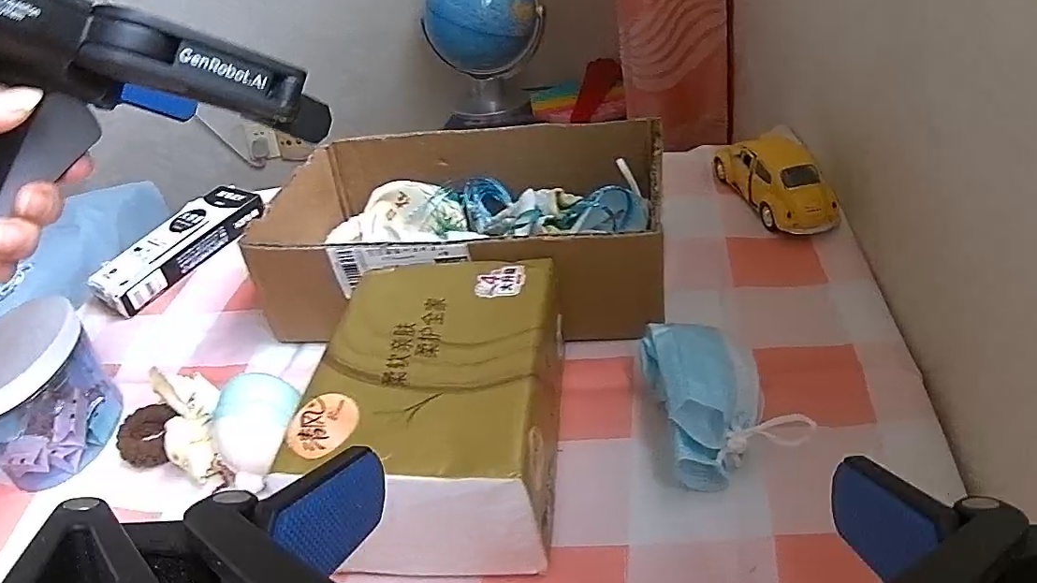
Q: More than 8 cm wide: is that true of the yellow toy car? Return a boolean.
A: false
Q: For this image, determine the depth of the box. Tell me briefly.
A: About 29.8 cm.
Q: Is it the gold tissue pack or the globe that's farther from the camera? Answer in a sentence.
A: That would be the globe.
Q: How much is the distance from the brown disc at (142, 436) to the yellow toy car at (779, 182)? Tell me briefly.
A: Straight line: 40.2 cm.
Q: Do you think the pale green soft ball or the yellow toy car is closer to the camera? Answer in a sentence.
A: The pale green soft ball sits closer.
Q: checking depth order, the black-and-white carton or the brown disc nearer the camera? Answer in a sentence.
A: The brown disc is in front.
